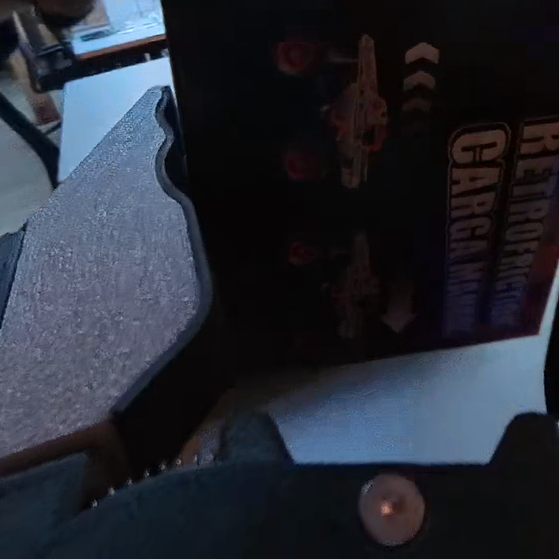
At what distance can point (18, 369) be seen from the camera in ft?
0.256

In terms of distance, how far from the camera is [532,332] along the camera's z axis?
150mm

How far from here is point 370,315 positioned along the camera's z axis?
14.4 centimetres

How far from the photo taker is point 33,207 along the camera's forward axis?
3.424 meters

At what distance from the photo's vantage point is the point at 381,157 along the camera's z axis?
0.368 feet

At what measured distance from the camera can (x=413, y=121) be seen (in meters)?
0.106

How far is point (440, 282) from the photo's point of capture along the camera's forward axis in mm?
137

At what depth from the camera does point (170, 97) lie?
0.404 feet

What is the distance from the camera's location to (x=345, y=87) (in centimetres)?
10.2
